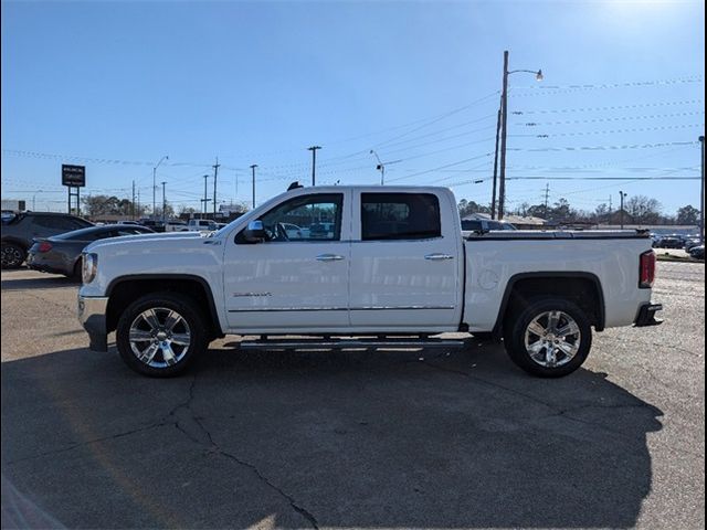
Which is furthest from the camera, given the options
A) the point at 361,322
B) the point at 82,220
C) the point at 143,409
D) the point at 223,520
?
the point at 82,220

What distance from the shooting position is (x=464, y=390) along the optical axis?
5.36 metres

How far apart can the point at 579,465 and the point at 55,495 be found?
323 centimetres

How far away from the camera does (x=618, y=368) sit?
6.21m

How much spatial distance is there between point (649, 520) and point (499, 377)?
2801mm

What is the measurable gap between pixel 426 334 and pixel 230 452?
258 cm

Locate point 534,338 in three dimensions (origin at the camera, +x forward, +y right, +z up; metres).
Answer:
(5.74, 1.84, -0.75)

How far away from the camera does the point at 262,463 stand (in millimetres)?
3699

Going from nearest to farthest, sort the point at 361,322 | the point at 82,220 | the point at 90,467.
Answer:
the point at 90,467 → the point at 361,322 → the point at 82,220

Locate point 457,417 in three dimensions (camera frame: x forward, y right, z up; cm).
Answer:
(459, 85, -125)

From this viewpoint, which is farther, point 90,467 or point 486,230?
point 486,230

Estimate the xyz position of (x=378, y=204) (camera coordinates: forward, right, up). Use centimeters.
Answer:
(578, 26, 62)

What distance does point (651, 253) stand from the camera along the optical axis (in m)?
5.80

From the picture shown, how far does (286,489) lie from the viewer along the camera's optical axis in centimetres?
336

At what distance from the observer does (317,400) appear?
5.00 meters

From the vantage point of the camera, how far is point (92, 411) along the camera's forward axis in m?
4.61

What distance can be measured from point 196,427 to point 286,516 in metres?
1.48

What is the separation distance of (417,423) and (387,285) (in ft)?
5.09

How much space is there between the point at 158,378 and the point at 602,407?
4.12 metres

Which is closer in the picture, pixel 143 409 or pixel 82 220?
pixel 143 409

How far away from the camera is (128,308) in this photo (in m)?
5.51

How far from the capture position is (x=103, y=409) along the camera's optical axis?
466 cm
